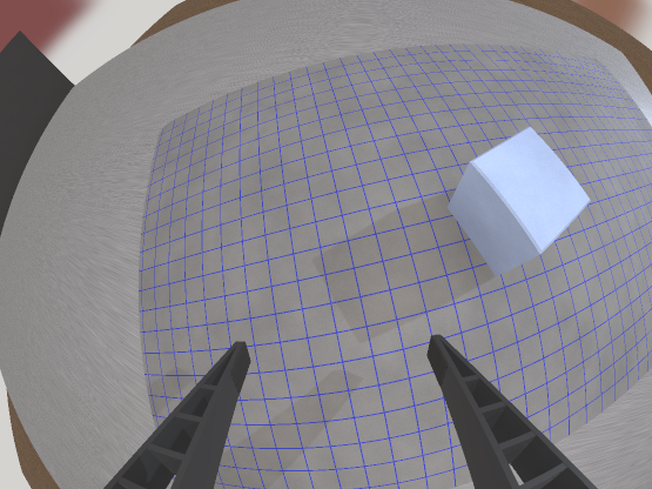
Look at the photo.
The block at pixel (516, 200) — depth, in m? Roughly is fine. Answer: 0.09 m.
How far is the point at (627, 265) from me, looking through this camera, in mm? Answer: 104 mm.
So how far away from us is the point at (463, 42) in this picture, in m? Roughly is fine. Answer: 0.20 m.
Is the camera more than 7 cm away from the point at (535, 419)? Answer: Yes.
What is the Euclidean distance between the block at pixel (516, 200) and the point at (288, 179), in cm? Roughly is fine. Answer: 14 cm.
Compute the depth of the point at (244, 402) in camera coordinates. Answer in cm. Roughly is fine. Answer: 14 cm.
